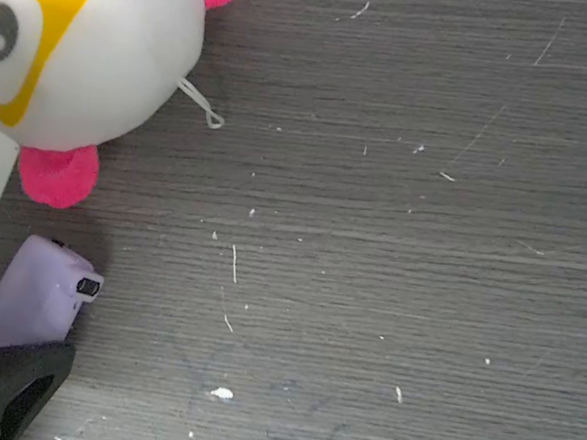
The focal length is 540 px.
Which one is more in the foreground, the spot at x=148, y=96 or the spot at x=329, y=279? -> spot at x=148, y=96
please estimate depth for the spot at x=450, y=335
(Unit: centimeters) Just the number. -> 26.5
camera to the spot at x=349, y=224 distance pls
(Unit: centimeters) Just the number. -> 26.7
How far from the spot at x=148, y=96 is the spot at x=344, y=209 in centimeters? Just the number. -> 10.9
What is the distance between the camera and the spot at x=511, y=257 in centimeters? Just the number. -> 26.9
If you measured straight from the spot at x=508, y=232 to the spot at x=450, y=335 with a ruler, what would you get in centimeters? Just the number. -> 5.2
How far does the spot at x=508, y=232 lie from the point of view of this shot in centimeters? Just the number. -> 27.0
